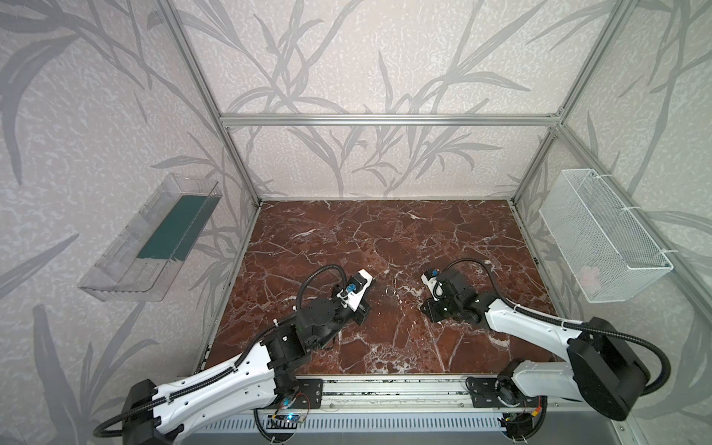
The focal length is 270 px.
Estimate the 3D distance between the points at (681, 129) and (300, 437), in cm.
116.5
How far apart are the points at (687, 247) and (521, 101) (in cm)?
61.3
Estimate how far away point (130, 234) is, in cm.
63.6
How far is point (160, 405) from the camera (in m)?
0.431
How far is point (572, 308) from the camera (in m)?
0.950
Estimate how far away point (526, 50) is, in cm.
82.5
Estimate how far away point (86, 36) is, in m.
0.538
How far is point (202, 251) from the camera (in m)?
0.904
